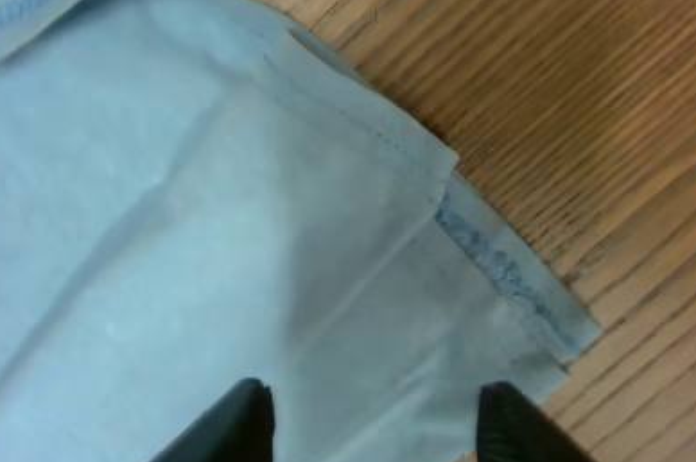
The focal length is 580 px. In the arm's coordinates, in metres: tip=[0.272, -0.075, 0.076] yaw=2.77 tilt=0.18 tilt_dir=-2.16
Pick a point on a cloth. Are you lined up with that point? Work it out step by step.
Cloth: pixel (137, 217)
Going straight down, the gripper lands at: (363, 243)
Gap right in the image ≈ -0.068 m
Gap up in the image ≈ 0.008 m
Image right, in the arm's axes = (cos(yaw), sin(yaw)) = (cos(2.77), sin(2.77)) = (-0.932, 0.363)
Image up, in the arm's axes = (-sin(yaw), cos(yaw)) = (-0.363, -0.932)
Move = gap right · image right + gap up · image up = -0.068 · (-0.932, 0.363) + 0.008 · (-0.363, -0.932) = (0.060, -0.032) m
New position = tip + move = (0.272, -0.075) + (0.060, -0.032) = (0.332, -0.107) m
Length of the move = √(0.060² + (-0.032)²) = 0.068 m
Lined up (within 0.02 m)? 0.068 ≥ 0.02, so no
